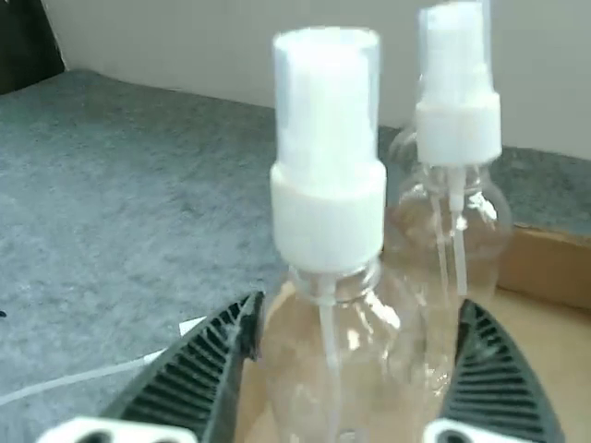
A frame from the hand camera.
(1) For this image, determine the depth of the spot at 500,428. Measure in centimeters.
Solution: 7.6 cm
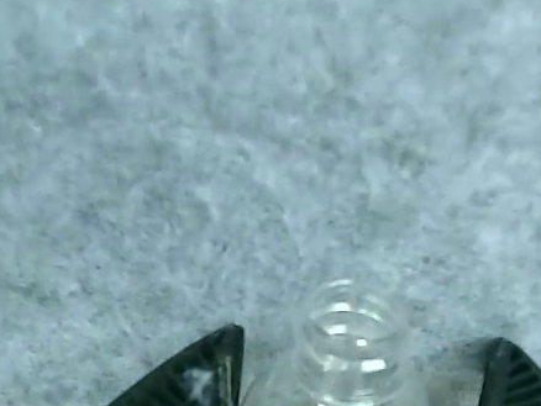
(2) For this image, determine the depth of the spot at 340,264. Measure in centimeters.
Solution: 11.0 cm
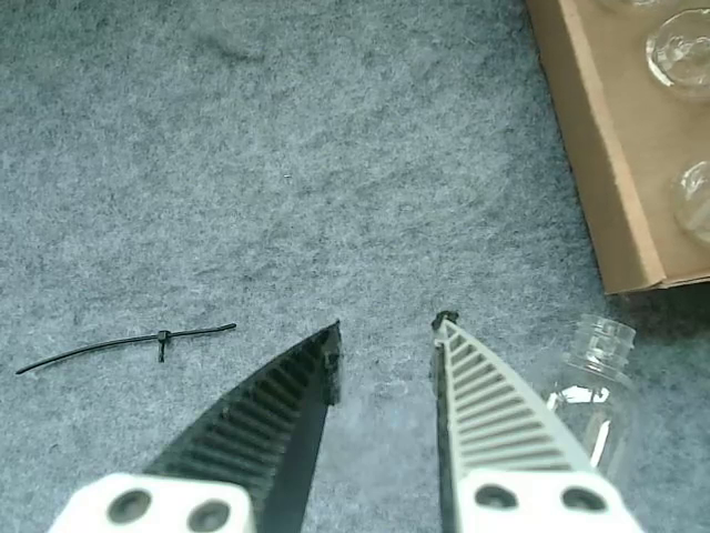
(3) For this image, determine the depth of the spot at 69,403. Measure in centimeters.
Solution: 23.4 cm
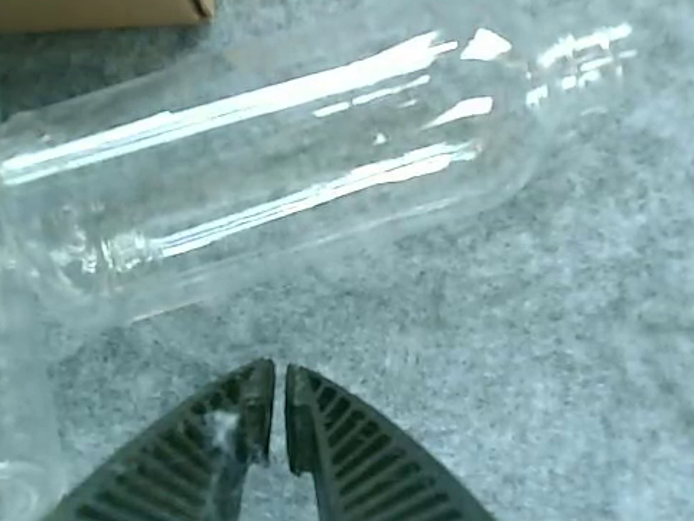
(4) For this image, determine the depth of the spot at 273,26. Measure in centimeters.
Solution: 14.6 cm
